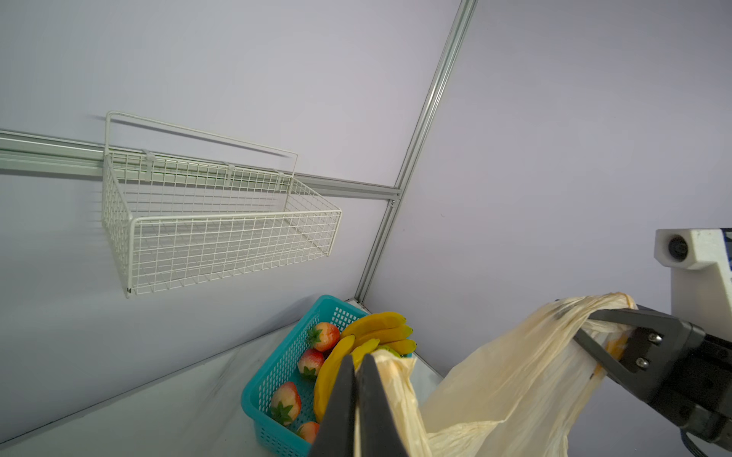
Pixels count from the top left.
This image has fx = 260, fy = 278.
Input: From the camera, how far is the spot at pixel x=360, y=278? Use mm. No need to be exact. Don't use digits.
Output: nine hundred forty-five millimetres
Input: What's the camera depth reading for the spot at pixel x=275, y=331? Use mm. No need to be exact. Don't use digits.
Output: six hundred seventy-five millimetres
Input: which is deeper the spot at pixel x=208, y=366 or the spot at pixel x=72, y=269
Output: the spot at pixel x=208, y=366
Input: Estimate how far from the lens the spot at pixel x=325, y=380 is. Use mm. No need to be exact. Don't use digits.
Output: five hundred thirty-two millimetres
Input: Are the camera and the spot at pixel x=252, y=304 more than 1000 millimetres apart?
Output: no
